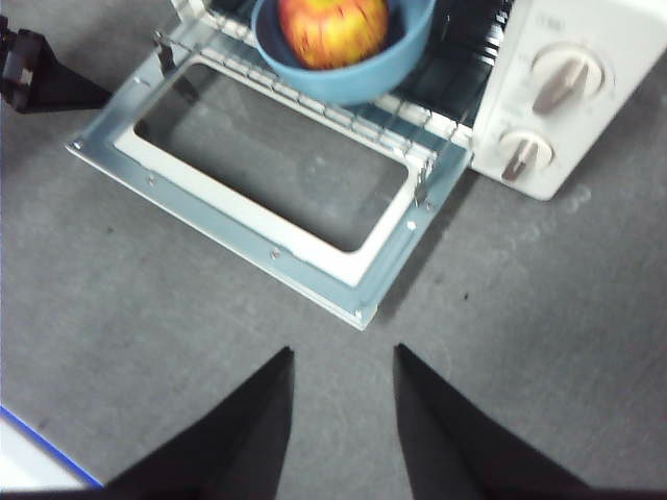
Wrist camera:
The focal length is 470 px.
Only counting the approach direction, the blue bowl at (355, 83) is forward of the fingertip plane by twenty centimetres.
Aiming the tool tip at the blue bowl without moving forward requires one centimetre to the right and six centimetres up.
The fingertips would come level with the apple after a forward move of twenty-two centimetres.
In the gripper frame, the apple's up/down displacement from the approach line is nine centimetres up.
